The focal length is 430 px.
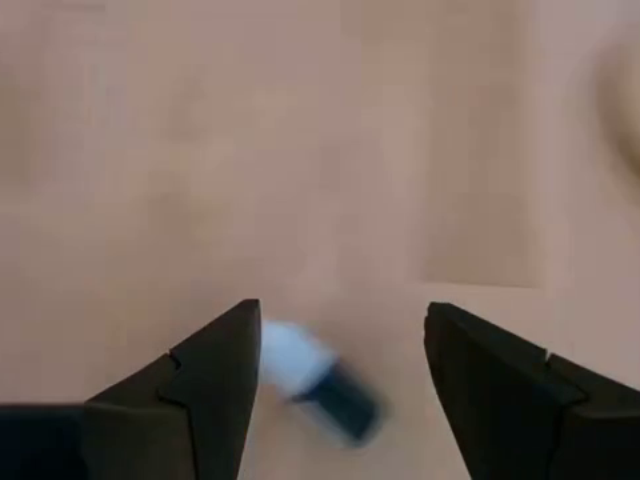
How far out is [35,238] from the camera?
4.87 inches

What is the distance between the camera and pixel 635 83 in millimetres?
178

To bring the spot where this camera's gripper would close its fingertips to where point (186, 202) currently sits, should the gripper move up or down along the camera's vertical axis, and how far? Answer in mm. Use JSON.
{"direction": "up", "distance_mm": 31}

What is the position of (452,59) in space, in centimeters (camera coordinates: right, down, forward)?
(5.3, -7.2, 17.4)

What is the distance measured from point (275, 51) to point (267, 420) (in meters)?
0.126

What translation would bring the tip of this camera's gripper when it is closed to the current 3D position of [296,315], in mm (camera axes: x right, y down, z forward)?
(-13, 6, 30)

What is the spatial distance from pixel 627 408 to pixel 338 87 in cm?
13.2

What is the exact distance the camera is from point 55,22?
0.447 feet

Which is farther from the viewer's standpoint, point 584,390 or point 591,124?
point 591,124

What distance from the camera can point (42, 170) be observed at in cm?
12.7

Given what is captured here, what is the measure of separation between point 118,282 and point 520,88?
0.559 ft

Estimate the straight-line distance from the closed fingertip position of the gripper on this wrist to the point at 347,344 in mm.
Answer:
37

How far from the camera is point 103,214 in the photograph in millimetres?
130

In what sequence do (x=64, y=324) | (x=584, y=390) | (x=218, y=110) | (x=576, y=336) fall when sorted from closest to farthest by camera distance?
(x=584, y=390), (x=64, y=324), (x=218, y=110), (x=576, y=336)

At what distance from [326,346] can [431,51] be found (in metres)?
0.121

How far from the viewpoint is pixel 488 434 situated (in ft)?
0.255

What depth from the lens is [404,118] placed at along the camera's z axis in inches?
6.43

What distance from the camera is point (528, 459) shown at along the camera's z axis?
6.7cm

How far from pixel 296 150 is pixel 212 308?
6.1 centimetres

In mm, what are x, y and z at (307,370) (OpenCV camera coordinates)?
(-4, 40, 133)

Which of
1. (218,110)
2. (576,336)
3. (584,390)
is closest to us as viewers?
(584,390)

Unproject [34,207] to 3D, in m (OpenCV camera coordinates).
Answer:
(-0.087, -0.010, 0.125)

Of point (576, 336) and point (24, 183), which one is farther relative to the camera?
point (576, 336)

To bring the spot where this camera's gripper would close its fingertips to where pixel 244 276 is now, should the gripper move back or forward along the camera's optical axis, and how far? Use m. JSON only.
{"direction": "forward", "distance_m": 0.028}

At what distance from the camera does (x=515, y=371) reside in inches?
2.73

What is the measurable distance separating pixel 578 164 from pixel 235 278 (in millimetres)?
146

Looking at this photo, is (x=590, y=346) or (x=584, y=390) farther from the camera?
(x=590, y=346)
